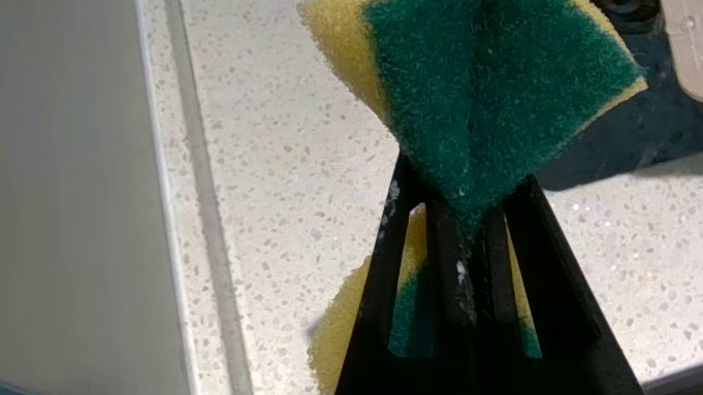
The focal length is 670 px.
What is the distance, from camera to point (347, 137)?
36.1 cm

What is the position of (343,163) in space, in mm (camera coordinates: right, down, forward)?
(-4, -18, 354)

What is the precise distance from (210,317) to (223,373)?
26 millimetres

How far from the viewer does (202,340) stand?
30.3 centimetres

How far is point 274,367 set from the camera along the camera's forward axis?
0.311 meters

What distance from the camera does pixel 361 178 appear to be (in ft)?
1.145

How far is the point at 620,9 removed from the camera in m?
0.654

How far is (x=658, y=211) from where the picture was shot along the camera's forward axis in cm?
32.4

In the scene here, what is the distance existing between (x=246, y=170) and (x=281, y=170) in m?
0.018

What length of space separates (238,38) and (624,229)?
0.240 metres

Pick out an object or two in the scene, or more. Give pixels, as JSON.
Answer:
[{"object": "sponge", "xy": [476, 67]}]

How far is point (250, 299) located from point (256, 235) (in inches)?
1.30

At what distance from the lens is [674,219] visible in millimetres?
321

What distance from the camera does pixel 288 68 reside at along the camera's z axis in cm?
38.6

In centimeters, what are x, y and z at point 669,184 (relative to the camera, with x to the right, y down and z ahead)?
(16.0, -0.7, 33.0)
